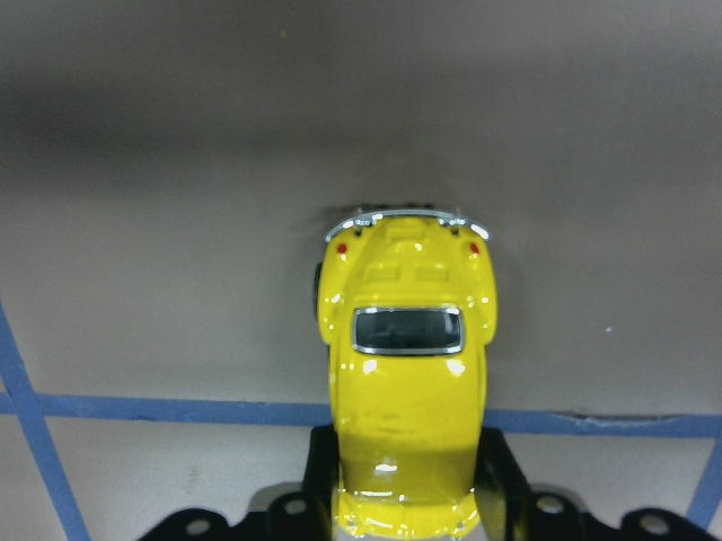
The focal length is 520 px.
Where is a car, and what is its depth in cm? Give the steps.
Position in the image: (406, 361)
Endpoints: (328, 376), (486, 371)
Size in pixels = sqrt((486 - 328)^2 + (376 - 371)^2) = 158 px
Physical size ≈ 4.0 cm
Depth = focal length * physical size / size in pixels = 520 * 4.0 / 158 = 13.2 cm
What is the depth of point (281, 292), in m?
0.157
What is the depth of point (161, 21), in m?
0.125
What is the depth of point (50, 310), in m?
0.165
